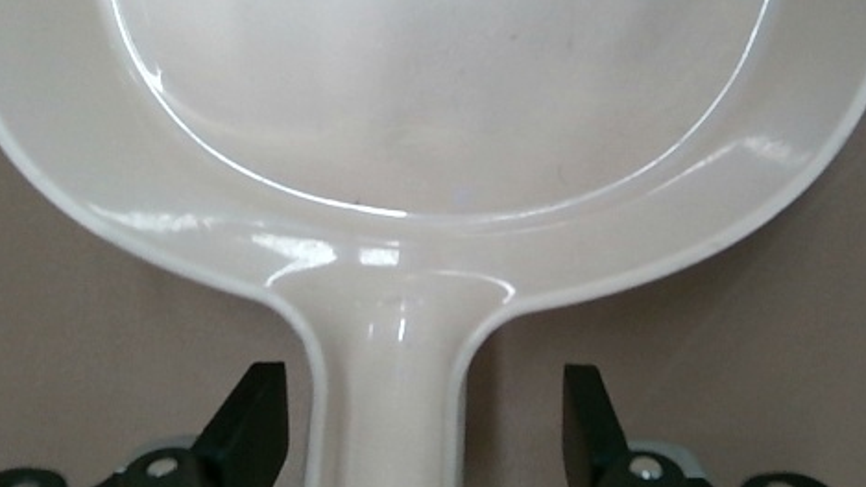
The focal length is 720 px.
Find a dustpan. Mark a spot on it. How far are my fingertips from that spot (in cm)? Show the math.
Where the fingertips would meet: at (422, 423), depth ≈ 16.4 cm
Dustpan: at (418, 24), depth ≈ 19.7 cm
Ahead = object depth - fingertip depth = 19.7 - 16.4 = 3.3 cm
Right of the fingertips ≈ -0.3 cm
Down from the fingertips ≈ -9.8 cm
Straight-line distance = √(ahead² + right² + down²) = √(3.3² + (-0.3)² + (-9.8)²) = 10.3 cm
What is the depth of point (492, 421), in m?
0.20
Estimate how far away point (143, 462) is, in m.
0.11
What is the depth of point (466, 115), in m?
0.20
